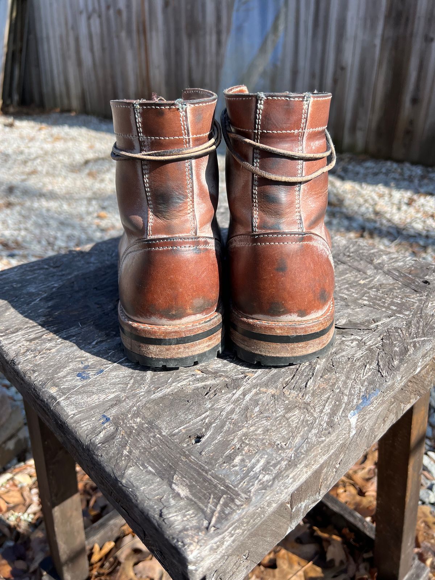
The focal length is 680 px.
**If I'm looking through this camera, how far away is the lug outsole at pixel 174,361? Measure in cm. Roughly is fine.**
51 centimeters

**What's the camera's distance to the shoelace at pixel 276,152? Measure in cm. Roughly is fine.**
48 centimeters

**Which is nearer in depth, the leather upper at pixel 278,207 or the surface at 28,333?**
the leather upper at pixel 278,207

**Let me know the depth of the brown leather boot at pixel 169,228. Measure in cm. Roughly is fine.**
50 centimeters

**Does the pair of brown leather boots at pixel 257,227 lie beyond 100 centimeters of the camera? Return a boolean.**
false

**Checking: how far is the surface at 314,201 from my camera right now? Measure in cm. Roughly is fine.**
51 centimeters

